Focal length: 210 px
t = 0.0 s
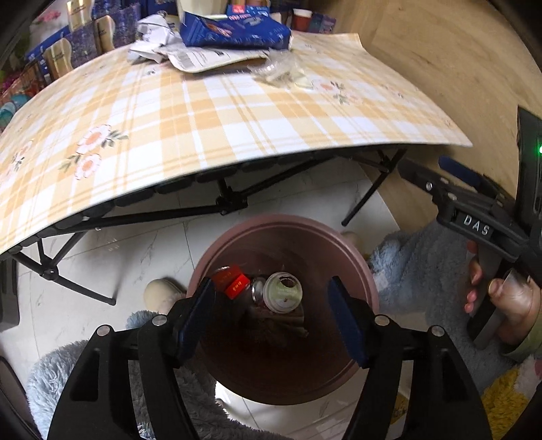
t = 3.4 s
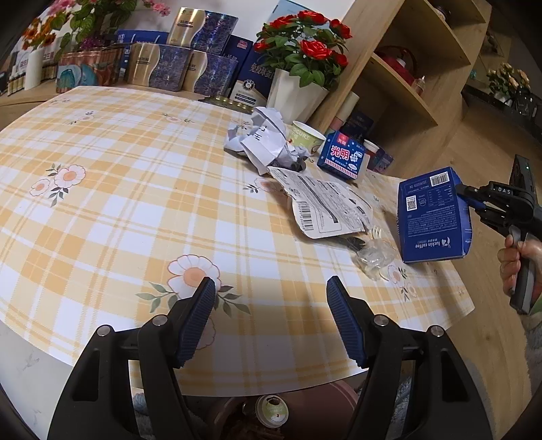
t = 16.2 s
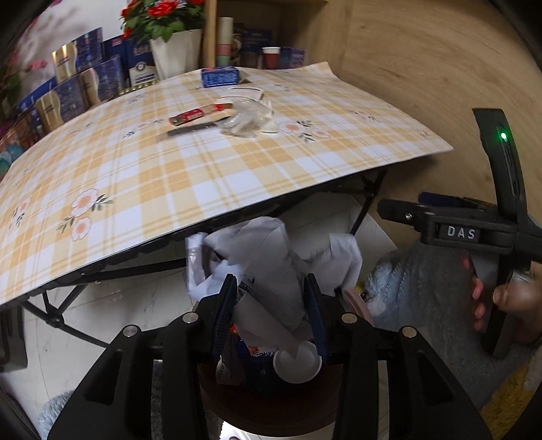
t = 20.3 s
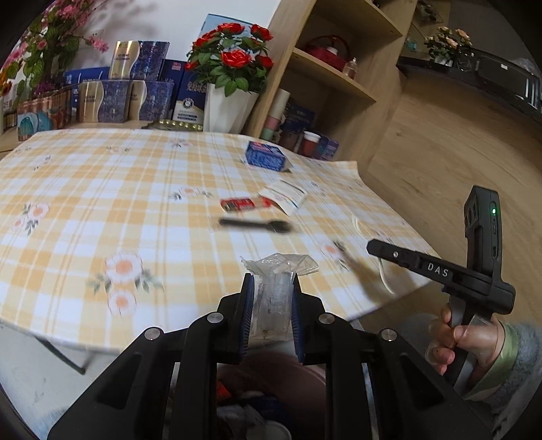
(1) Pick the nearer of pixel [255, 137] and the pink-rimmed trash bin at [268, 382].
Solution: The pink-rimmed trash bin at [268, 382]
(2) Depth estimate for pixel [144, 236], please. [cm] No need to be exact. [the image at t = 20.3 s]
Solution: 20 cm
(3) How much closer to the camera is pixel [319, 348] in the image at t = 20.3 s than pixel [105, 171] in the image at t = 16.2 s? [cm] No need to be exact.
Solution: 12 cm
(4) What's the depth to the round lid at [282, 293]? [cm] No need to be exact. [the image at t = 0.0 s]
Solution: 41 cm
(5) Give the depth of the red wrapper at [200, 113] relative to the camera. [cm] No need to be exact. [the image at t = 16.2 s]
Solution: 26 cm
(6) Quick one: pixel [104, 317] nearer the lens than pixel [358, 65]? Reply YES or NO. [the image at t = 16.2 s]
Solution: YES
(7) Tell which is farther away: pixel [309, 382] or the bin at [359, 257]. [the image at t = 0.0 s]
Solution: The bin at [359, 257]
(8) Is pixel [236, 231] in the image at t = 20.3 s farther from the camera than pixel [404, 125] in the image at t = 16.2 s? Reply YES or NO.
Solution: NO
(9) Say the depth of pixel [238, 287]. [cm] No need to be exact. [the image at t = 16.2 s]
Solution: 11 cm
